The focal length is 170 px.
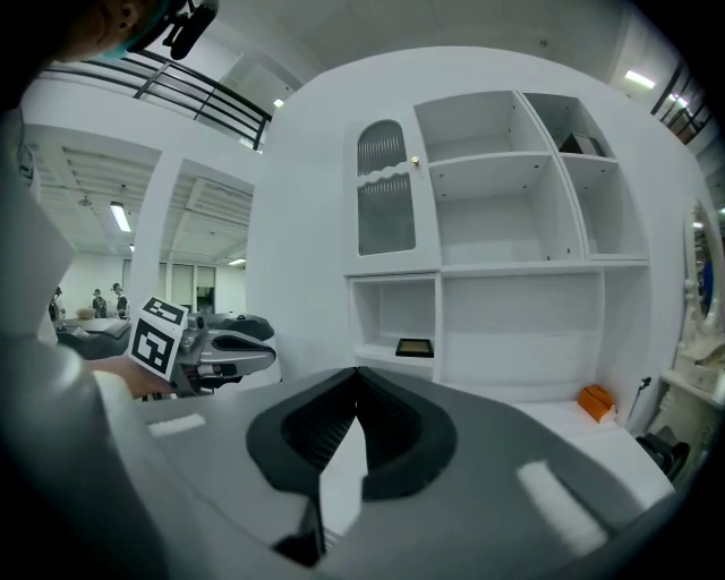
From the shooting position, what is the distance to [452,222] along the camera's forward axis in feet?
2.04

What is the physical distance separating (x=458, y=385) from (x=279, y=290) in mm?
1199

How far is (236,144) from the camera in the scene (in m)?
1.22

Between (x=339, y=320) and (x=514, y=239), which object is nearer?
(x=514, y=239)

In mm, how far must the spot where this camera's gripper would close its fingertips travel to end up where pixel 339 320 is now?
794

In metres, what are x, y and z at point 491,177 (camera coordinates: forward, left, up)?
(0.433, -0.434, 0.362)

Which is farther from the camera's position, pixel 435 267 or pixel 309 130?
pixel 309 130

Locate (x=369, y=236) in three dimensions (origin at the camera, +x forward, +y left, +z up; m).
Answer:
(0.525, -0.029, 0.156)

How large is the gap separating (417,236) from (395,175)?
0.22m

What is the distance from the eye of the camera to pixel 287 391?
7.3 cm

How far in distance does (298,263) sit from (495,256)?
1.04 metres

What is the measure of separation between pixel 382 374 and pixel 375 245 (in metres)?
0.46

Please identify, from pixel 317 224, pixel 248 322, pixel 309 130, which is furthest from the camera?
pixel 309 130

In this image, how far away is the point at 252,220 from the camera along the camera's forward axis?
1477 mm

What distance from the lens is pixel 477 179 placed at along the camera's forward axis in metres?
0.46

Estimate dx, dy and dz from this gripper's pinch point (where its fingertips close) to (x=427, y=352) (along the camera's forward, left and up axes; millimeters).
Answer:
(376, -210, -151)

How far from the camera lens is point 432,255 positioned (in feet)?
1.39

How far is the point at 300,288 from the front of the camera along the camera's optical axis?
3.416ft

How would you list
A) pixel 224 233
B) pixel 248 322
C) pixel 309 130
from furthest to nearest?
pixel 224 233 → pixel 309 130 → pixel 248 322

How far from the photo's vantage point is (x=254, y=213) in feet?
4.79

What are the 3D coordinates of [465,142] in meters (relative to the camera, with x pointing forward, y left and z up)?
(0.565, -0.469, 0.646)

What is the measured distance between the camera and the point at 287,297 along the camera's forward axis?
1113mm

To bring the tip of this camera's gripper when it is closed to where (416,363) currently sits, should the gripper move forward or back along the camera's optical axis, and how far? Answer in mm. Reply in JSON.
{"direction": "forward", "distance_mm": 350}

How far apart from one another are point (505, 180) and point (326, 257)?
0.88m

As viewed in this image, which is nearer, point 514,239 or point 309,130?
point 514,239

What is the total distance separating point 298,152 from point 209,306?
7.13 m

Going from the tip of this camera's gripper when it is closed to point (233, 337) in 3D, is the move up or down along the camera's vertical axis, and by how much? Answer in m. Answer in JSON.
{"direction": "down", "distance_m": 0.030}
